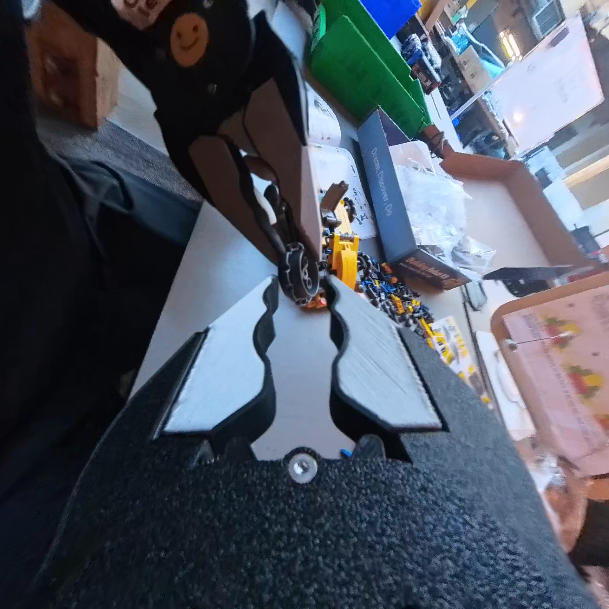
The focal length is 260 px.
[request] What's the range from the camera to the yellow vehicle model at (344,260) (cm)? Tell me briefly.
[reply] Roughly 27.6 centimeters.
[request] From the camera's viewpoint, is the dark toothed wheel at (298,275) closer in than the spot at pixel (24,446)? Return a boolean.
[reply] True
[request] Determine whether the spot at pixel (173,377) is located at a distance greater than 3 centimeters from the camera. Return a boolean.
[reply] True
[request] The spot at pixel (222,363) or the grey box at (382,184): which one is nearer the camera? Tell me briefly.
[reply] Looks like the spot at pixel (222,363).
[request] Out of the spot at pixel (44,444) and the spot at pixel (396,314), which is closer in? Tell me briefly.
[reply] The spot at pixel (44,444).
